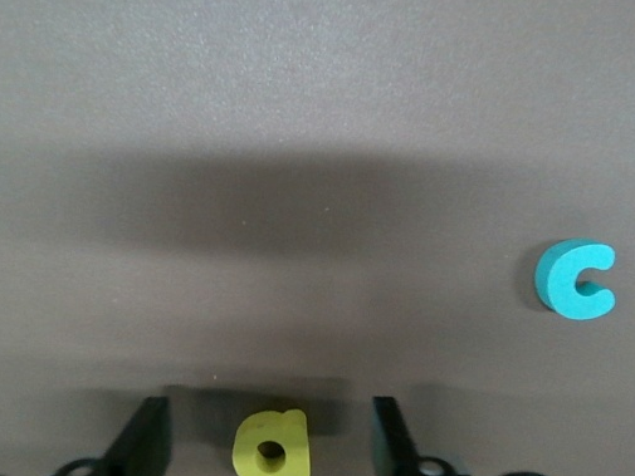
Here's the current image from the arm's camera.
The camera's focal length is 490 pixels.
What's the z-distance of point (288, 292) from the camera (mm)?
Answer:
158
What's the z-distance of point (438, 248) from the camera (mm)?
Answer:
158
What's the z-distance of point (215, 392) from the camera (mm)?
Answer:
163
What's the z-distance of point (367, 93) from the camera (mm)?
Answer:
146
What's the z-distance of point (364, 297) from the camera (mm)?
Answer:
160
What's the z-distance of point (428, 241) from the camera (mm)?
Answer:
157
